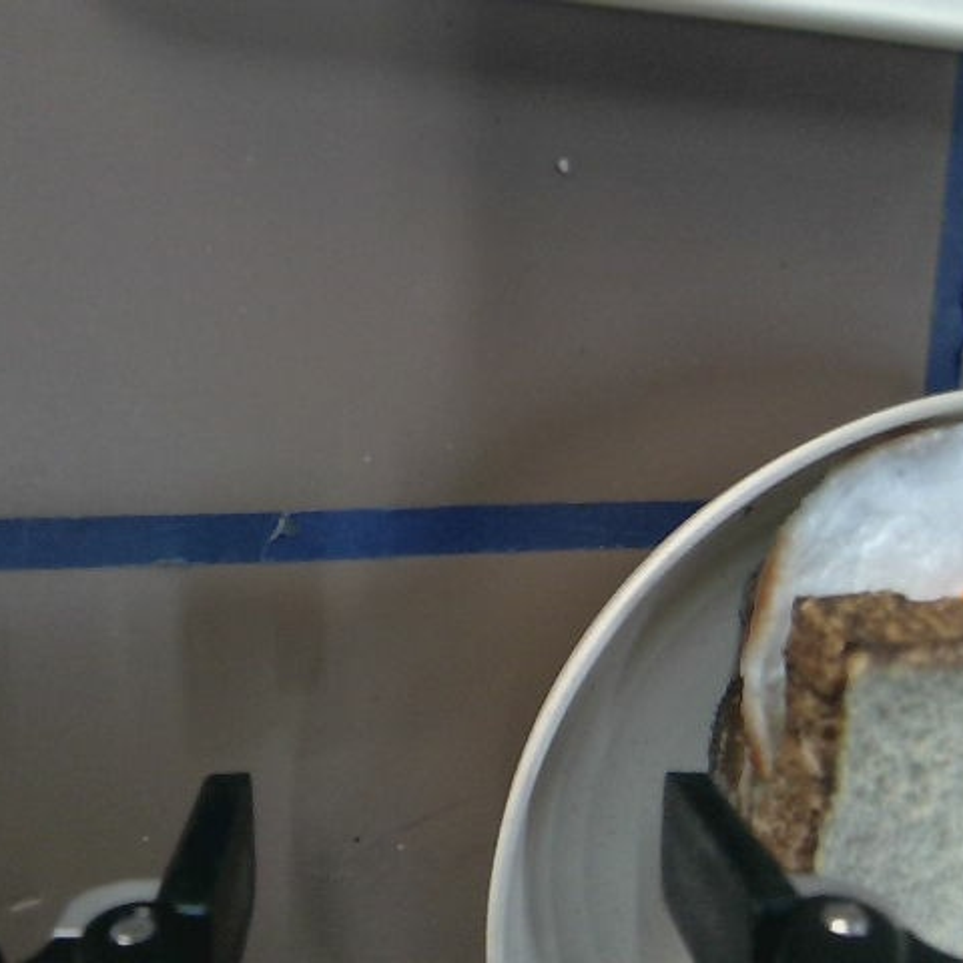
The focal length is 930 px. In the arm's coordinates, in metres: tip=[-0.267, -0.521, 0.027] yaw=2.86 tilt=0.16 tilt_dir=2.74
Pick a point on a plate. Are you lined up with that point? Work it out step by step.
Plate: pixel (626, 713)
Spot straight below the gripper: (417, 745)
Offset right in the image ≈ 0.040 m
Offset up in the image ≈ 0.009 m
Image right, in the arm's axes = (cos(yaw), sin(yaw)) = (cos(2.86), sin(2.86)) = (-0.961, 0.278)
Image up, in the arm's axes = (-sin(yaw), cos(yaw)) = (-0.278, -0.961)
Move = offset right × image right + offset up × image up = 0.040 × (-0.961, 0.278) + 0.009 × (-0.278, -0.961) = (-0.041, 0.002) m
Goal = tip + move = (-0.267, -0.521) + (-0.041, 0.002) = (-0.308, -0.519) m
Length of the move = √((-0.041)² + 0.002²) = 0.041 m
Lined up (within 0.02 m)? 0.041 ≥ 0.02, so no
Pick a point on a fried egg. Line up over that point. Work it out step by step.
Fried egg: pixel (911, 520)
Spot straight below the gripper: (417, 745)
Offset right in the image ≈ 0.086 m
Offset up in the image ≈ 0.048 m
Image right, in the arm's axes = (cos(yaw), sin(yaw)) = (cos(2.86), sin(2.86)) = (-0.961, 0.278)
Image up, in the arm's axes = (-sin(yaw), cos(yaw)) = (-0.278, -0.961)
Move = offset right × image right + offset up × image up = 0.086 × (-0.961, 0.278) + 0.048 × (-0.278, -0.961) = (-0.096, -0.022) m
Goal = tip + move = (-0.267, -0.521) + (-0.096, -0.022) = (-0.363, -0.543) m
Length of the move = √((-0.096)² + (-0.022)²) = 0.098 m
Lined up to begin with (within 0.02 m)? 0.098 ≥ 0.02, so no
